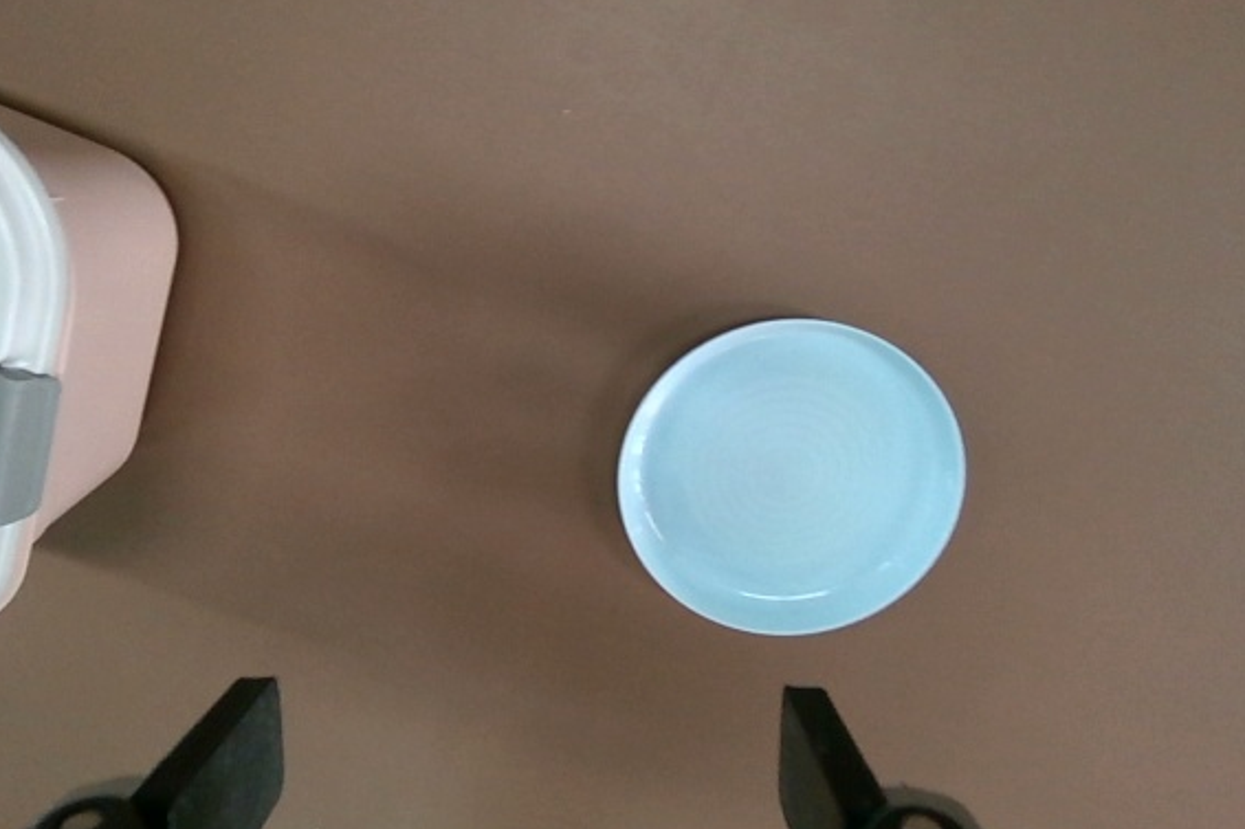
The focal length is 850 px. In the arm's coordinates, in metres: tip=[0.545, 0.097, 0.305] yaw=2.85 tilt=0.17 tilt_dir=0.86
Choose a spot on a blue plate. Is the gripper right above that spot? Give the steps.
Blue plate: pixel (792, 462)
Going straight down, the gripper lands at: (610, 348)
Gap right in the picture ≈ 0.101 m
Gap up in the picture ≈ -0.063 m
Picture right, in the arm's axes = (cos(yaw), sin(yaw)) = (cos(2.85), sin(2.85)) = (-0.958, 0.287)
Picture up, in the arm's axes = (-sin(yaw), cos(yaw)) = (-0.287, -0.958)
Move = gap right × picture right + gap up × picture up = 0.101 × (-0.958, 0.287) + (-0.063) × (-0.287, -0.958) = (-0.079, 0.089) m
New position = tip + move = (0.545, 0.097) + (-0.079, 0.089) = (0.466, 0.186) m
Length of the move = √((-0.079)² + 0.089²) = 0.119 m
Lined up (within 0.02 m)? 0.119 ≥ 0.02, so no
